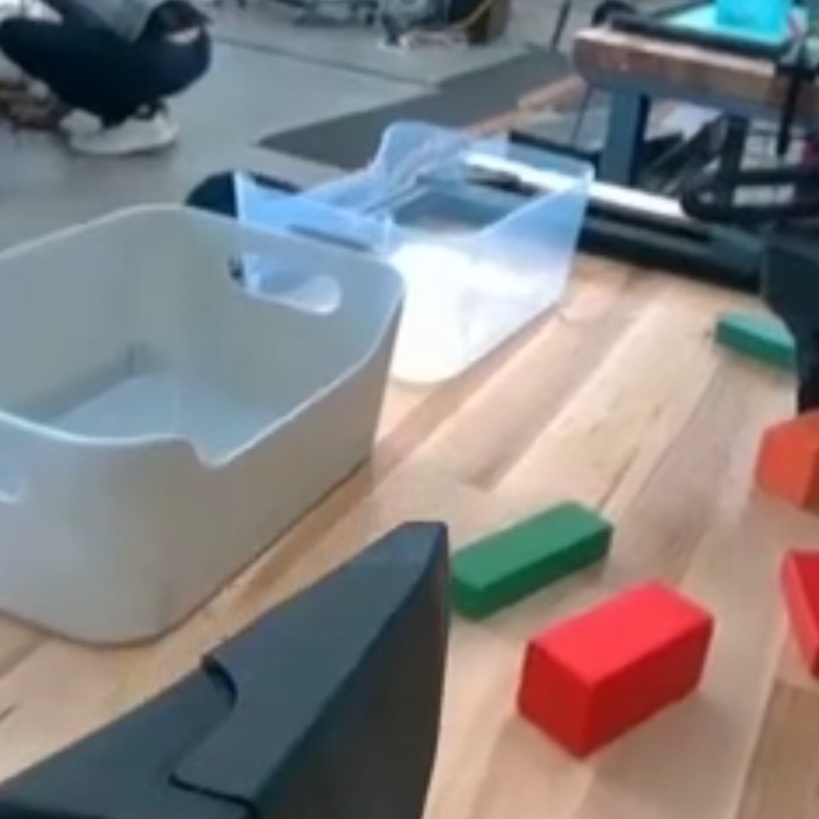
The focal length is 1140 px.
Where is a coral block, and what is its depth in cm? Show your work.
Pixel: (810, 449)
Edges: (812, 414), (812, 505)
Apparent size = 505 − 414 = 91 px
Physical size ≈ 4.1 cm
Distance = focal length × physical size ÷ apparent size = 1140 × 4.1 ÷ 91 = 51.4 cm
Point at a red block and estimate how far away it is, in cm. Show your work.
Pixel: (614, 666)
Edges: (529, 717), (701, 610)
Apparent size = √((701 − 529)² + (717 − 610)²) = 203 px
Physical size ≈ 6.7 cm
Distance = focal length × physical size ÷ apparent size = 1140 × 6.7 ÷ 203 = 37.6 cm
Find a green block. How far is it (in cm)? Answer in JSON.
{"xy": [530, 554], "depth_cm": 42.5}
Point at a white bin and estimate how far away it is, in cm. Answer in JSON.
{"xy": [78, 491], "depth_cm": 33.3}
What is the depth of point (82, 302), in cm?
48.2
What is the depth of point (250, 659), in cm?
7.5
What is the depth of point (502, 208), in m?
0.740
